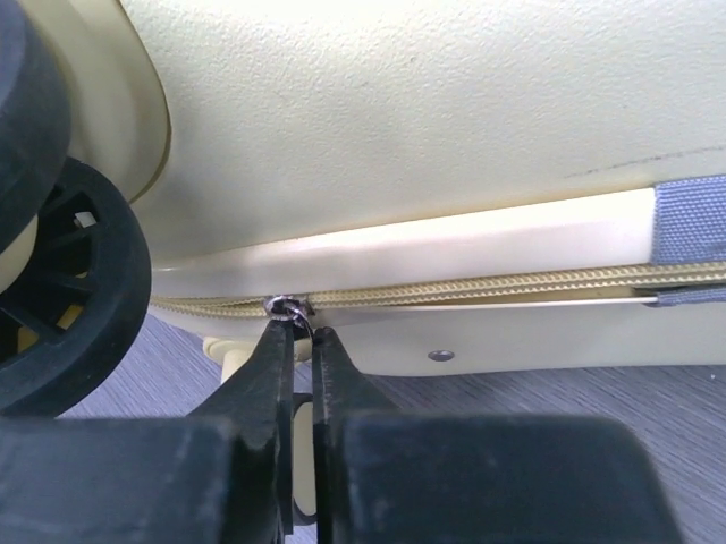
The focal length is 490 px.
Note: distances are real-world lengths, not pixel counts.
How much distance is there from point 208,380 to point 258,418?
9.62 inches

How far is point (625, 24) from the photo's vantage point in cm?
8.9

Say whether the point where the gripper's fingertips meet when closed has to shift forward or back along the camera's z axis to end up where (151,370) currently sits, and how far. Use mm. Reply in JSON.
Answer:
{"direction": "forward", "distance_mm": 170}

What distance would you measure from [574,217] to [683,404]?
0.557ft

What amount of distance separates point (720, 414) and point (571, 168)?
0.18 m

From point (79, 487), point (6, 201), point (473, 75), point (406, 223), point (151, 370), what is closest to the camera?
point (79, 487)

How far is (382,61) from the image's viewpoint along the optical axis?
0.10 meters

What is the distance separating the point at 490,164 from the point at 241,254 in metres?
0.07

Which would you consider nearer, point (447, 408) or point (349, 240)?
point (349, 240)

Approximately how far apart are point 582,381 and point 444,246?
16.2 centimetres

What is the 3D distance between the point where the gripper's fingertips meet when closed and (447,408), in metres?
0.14

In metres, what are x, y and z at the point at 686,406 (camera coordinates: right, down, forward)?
(0.144, 0.060, 0.232)

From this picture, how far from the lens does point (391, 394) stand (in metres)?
0.27

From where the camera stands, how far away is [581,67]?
0.306ft

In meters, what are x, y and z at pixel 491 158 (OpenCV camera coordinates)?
(0.027, -0.024, 0.107)

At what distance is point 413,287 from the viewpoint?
135 millimetres

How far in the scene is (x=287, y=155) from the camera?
11.2cm

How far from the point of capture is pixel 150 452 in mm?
31

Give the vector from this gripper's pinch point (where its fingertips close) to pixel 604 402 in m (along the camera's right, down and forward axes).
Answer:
(0.130, 0.042, 0.092)

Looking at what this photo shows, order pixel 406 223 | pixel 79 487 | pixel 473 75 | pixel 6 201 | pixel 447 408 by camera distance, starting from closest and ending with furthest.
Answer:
1. pixel 79 487
2. pixel 6 201
3. pixel 473 75
4. pixel 406 223
5. pixel 447 408

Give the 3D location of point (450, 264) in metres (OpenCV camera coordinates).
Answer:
(0.022, -0.002, 0.127)

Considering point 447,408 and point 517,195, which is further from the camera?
point 447,408

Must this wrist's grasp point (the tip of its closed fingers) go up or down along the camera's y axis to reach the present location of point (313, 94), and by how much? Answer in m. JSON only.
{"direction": "up", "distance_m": 0.057}

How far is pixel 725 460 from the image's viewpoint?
0.22 m

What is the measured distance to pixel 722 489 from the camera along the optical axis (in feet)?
0.70

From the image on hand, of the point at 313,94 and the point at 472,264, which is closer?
the point at 313,94
